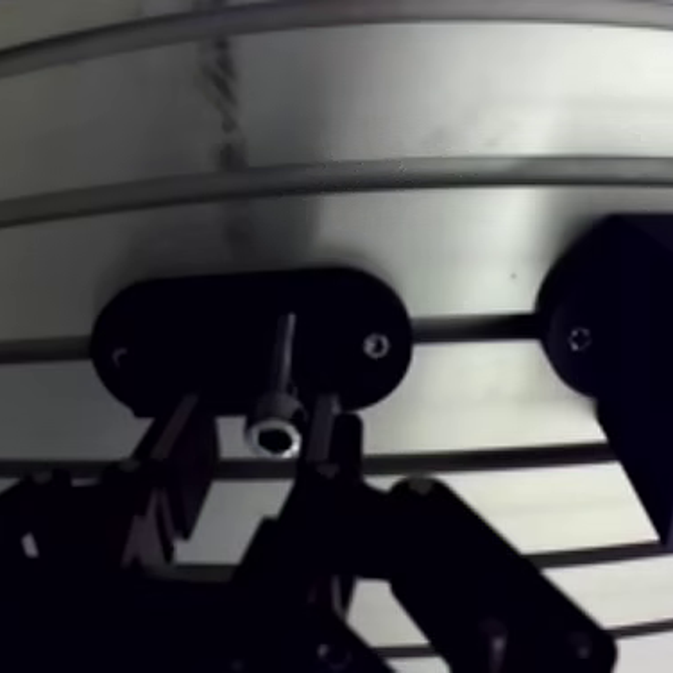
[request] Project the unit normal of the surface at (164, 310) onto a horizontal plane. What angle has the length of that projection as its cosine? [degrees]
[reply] Around 72°.
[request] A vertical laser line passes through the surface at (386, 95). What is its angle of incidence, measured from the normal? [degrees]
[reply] Around 0°.
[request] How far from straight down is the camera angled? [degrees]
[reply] Around 23°.
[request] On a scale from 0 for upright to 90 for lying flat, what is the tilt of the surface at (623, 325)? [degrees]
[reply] Around 8°.
